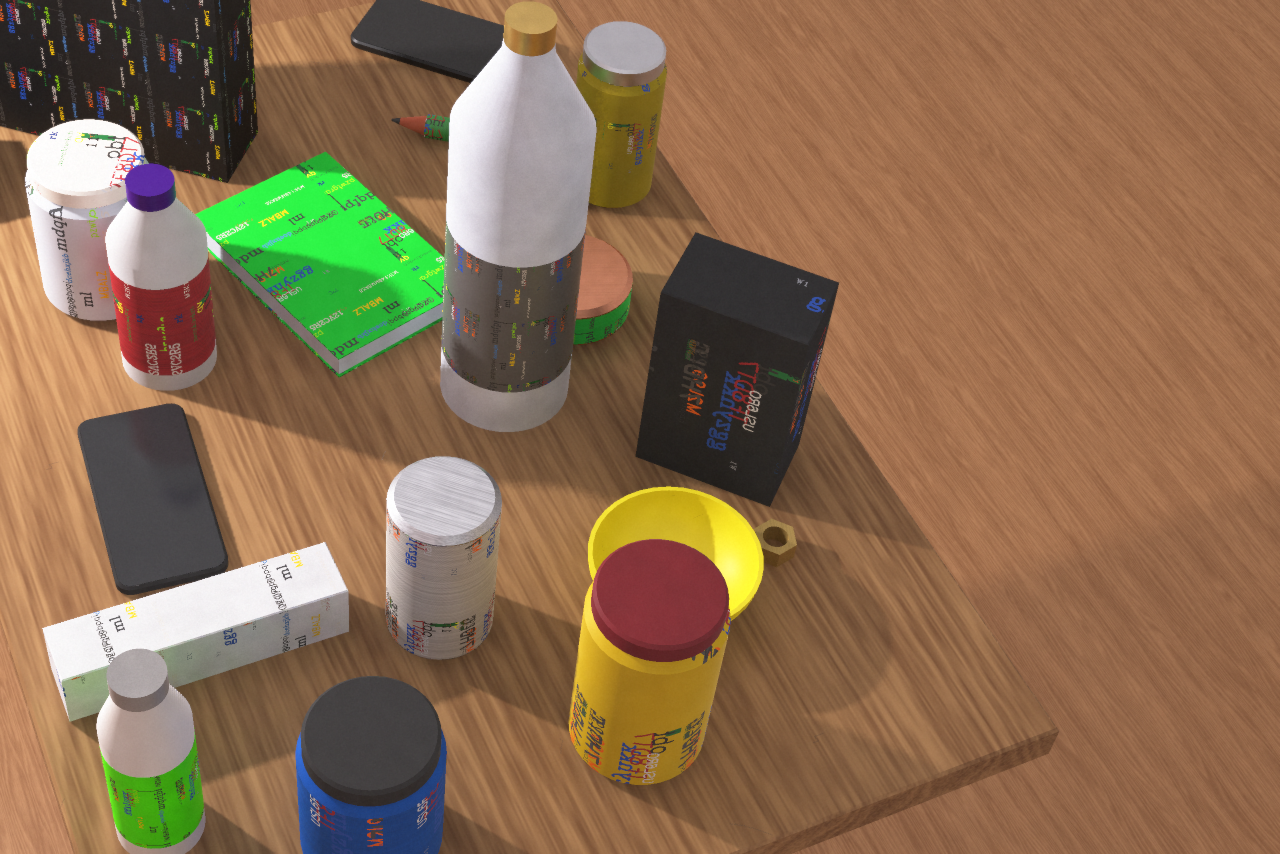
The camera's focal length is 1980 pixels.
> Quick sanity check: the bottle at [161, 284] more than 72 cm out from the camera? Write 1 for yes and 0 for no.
1
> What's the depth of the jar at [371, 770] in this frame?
Maybe 102.5 cm.
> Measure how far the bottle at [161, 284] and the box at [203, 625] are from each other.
Approximately 23.3 cm.
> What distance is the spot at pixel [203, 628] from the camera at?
Estimated at 115.1 cm.
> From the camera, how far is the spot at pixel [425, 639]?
118.5 cm.
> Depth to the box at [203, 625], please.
Roughly 115.3 cm.
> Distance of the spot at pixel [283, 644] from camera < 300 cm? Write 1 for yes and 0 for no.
1
